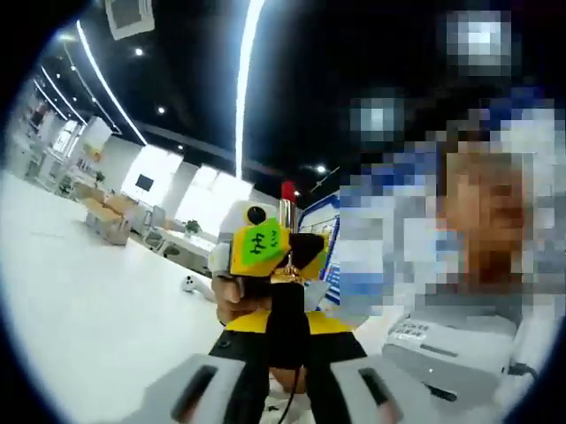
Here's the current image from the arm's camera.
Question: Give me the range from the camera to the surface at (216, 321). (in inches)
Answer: 17.7 inches

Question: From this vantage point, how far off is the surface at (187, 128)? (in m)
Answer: 3.777 metres

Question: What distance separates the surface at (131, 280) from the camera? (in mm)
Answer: 390 millimetres

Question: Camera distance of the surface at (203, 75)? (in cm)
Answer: 212.0 centimetres

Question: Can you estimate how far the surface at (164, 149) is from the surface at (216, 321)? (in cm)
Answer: 667.1 centimetres

